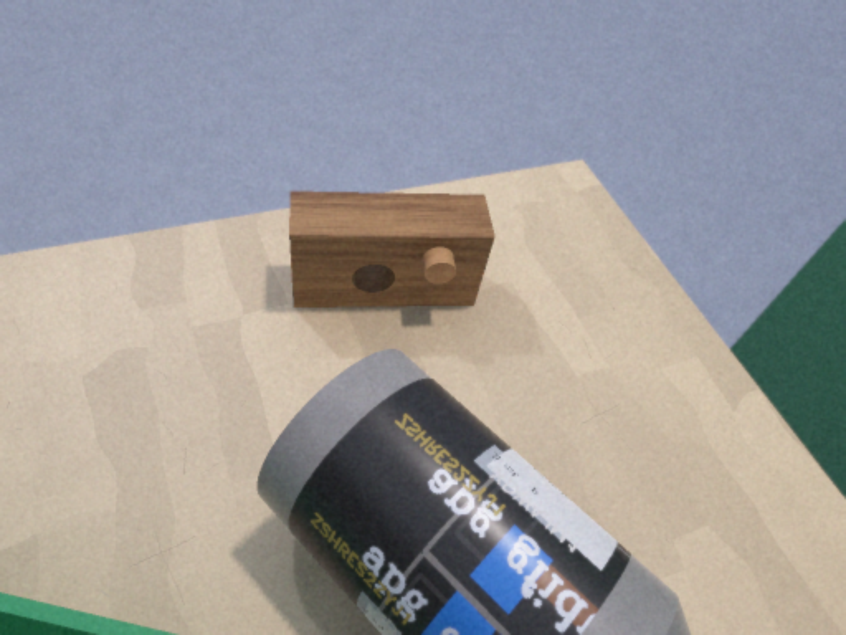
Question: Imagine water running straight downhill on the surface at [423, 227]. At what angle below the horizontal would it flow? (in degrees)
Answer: approximately 1°

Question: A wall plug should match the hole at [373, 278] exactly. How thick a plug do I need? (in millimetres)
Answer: approximately 18 millimetres

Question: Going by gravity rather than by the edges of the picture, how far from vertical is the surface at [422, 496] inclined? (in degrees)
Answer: approximately 74°

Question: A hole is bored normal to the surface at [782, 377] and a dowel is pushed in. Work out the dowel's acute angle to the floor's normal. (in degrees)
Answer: approximately 90°

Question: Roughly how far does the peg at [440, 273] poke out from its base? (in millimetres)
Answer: approximately 9 millimetres

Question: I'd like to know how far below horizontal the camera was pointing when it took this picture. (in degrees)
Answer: approximately 52°

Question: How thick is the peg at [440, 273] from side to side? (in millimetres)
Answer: approximately 13 millimetres

